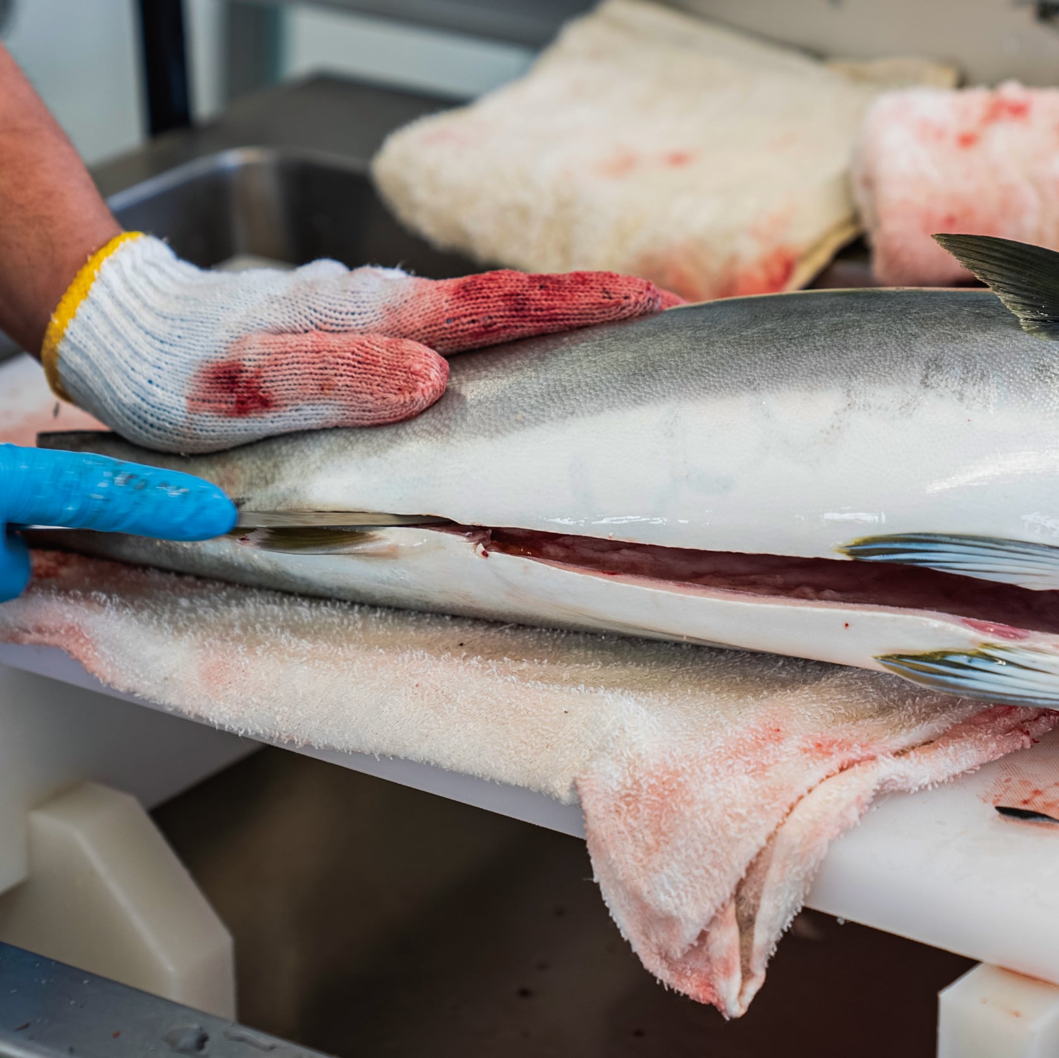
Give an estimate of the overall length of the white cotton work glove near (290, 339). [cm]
20.8

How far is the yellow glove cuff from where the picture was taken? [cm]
64.2

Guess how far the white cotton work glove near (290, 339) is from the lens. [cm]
61.4

